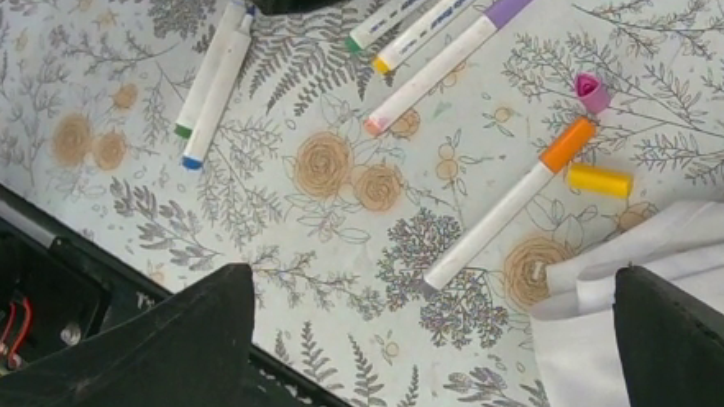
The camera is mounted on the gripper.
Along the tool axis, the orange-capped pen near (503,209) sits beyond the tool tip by 15 cm.
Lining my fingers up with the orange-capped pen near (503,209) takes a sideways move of 3 cm to the right.
